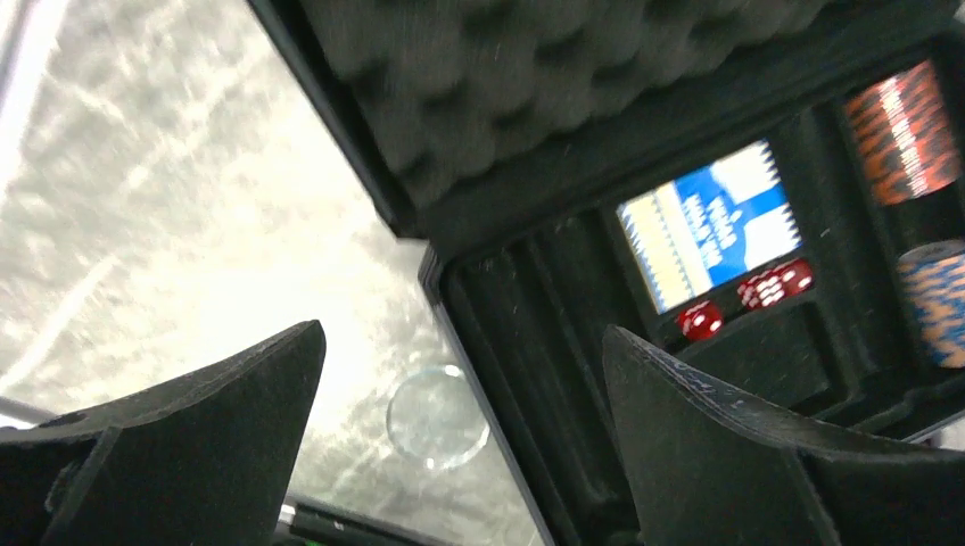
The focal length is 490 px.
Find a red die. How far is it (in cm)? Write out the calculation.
Location: (701, 319)
Opposite edges: (683, 330), (719, 312)
Size in pixels = √((719 - 683)² + (330 - 312)²) = 40 px
Physical size ≈ 2.3 cm
Distance = focal length · physical size / size in pixels = 490 · 2.3 / 40 = 28.2 cm
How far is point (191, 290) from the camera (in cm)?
28.2
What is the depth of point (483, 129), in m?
0.22
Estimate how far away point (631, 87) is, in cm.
23.2
